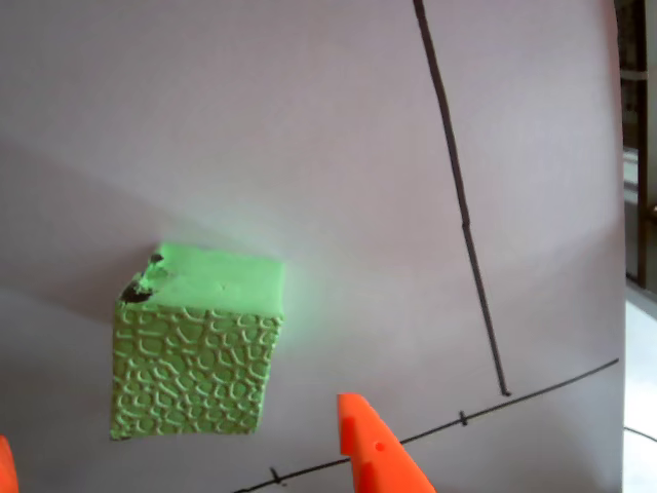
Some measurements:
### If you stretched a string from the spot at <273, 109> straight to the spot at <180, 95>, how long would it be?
2.3 centimeters

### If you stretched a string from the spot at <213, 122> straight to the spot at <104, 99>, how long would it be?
2.5 centimeters

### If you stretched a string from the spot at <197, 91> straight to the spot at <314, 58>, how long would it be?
3.1 centimeters

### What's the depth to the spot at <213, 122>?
9.2 centimeters

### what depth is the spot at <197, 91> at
8.8 centimeters

